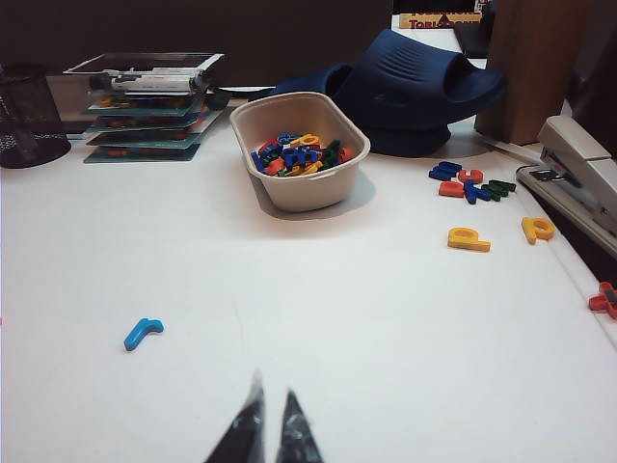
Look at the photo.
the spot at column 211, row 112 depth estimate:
60.8 cm.
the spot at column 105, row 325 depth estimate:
30.1 cm.
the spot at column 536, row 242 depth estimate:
35.9 cm.
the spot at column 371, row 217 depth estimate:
40.1 cm.
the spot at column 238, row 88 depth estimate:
68.6 cm.
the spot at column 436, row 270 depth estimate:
33.5 cm.
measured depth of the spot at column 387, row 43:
47.9 cm.
